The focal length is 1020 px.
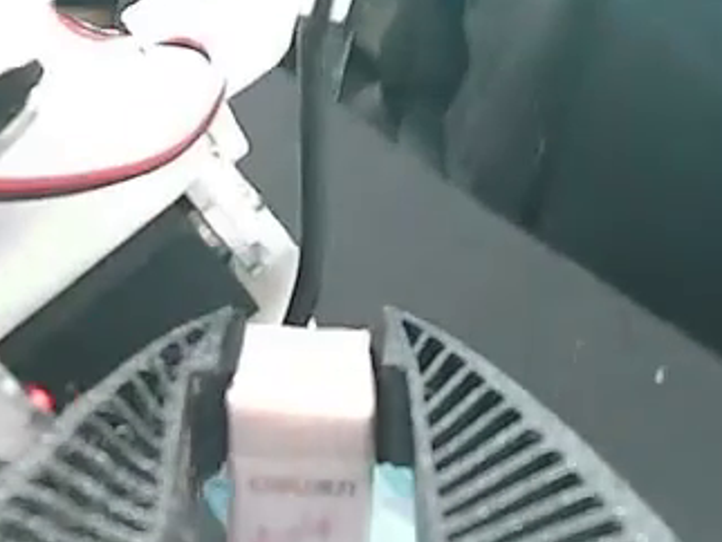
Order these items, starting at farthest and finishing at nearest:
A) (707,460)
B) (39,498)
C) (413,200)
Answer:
(413,200) → (707,460) → (39,498)

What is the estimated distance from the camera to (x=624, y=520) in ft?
0.307

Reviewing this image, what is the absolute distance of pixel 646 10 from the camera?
0.689 m

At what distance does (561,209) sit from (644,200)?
0.063 m

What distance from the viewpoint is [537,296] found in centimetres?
53.1

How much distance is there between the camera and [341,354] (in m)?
0.129

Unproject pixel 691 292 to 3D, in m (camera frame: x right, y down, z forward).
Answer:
(0.244, 0.015, 0.752)

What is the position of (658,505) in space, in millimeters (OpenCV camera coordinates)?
(116, 91, 409)

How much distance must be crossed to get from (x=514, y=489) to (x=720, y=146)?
654 millimetres

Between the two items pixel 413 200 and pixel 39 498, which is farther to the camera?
pixel 413 200

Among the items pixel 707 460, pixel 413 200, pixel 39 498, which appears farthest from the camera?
pixel 413 200

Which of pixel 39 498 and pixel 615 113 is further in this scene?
pixel 615 113

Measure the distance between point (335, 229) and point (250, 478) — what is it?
42.4 cm

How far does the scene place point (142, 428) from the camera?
107 mm

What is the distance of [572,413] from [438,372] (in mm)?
343

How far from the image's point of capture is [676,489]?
420 mm

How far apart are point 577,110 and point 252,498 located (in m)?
0.649

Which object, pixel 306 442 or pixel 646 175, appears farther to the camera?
pixel 646 175

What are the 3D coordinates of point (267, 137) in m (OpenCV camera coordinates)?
(-0.060, -0.085, 0.643)

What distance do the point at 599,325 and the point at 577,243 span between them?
0.268 metres

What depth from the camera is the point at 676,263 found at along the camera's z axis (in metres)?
0.749

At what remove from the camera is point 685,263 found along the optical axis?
0.747 m

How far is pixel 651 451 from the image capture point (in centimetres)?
43.8
